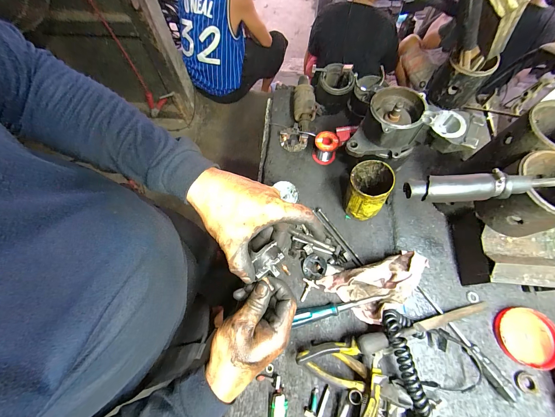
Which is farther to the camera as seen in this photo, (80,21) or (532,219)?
(80,21)

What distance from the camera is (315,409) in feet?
1.27

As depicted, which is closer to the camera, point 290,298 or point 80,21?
point 290,298

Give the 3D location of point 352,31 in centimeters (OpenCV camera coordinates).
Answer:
(36.3, -86.0, 120.9)

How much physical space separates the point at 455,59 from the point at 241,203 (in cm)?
44.9

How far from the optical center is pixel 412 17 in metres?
1.91

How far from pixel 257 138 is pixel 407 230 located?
1.28m

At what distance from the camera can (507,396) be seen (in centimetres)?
37.1

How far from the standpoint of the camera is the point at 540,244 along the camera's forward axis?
1.313 feet

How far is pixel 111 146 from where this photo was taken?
27.5 cm

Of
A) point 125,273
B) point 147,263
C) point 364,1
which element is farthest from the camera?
point 364,1

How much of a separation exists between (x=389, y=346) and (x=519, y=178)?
29.1 centimetres

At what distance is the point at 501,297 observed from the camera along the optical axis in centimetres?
44.1

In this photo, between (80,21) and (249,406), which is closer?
(249,406)

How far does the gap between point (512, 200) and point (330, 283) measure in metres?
0.28

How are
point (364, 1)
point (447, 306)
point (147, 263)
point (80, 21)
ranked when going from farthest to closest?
point (364, 1)
point (80, 21)
point (447, 306)
point (147, 263)

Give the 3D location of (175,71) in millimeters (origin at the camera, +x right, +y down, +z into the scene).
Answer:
(-486, -654, 1186)

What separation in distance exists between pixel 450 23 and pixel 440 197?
141.2 cm

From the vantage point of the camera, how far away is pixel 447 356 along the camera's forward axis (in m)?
0.41

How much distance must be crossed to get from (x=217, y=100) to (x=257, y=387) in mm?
1502

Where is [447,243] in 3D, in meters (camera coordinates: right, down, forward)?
(0.330, 0.068, 0.483)

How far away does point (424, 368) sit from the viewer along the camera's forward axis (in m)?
0.41

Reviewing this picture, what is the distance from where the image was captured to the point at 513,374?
394mm
